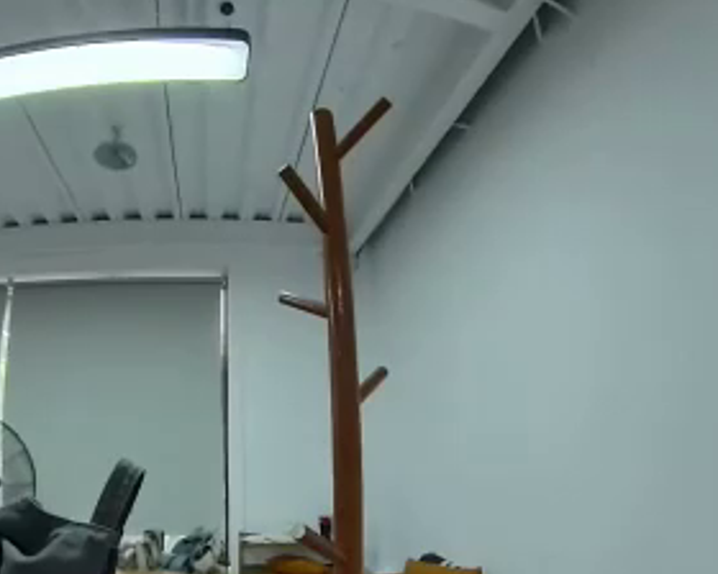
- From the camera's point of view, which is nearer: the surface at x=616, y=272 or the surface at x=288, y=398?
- The surface at x=616, y=272 is closer to the camera.
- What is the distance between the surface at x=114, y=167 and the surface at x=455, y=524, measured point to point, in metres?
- Approximately 2.30m.
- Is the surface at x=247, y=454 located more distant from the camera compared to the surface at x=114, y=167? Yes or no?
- Yes.
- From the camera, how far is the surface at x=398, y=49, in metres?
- 1.76m, roughly.
